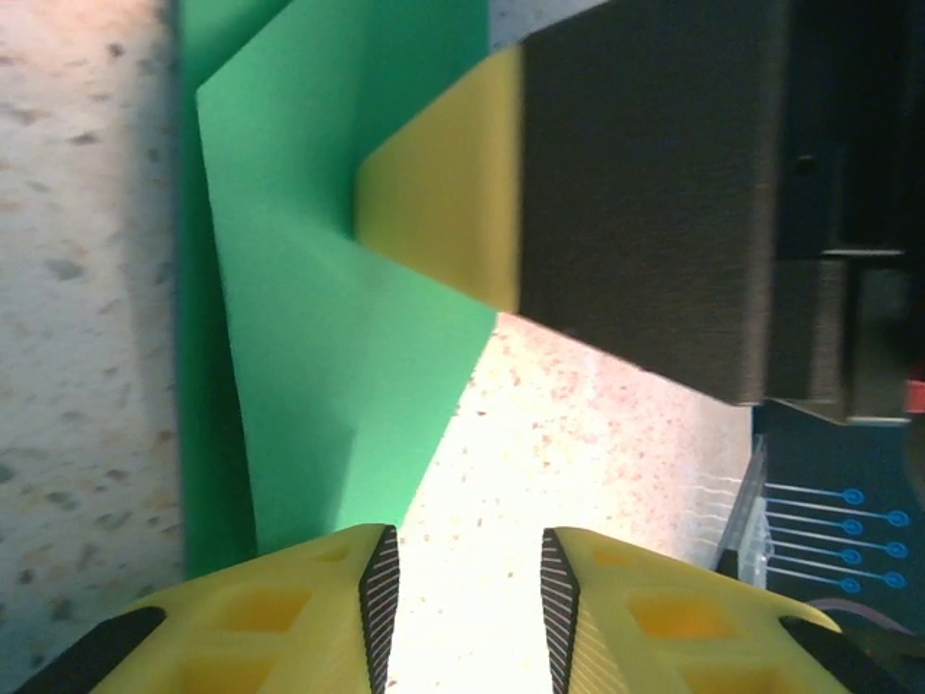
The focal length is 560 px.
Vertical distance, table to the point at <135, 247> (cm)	0
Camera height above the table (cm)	9
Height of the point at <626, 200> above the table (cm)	6
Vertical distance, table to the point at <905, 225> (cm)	9
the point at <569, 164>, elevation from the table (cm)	6
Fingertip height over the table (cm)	3
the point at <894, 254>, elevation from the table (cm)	9
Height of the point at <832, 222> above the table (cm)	8
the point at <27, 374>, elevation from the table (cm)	0
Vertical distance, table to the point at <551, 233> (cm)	5
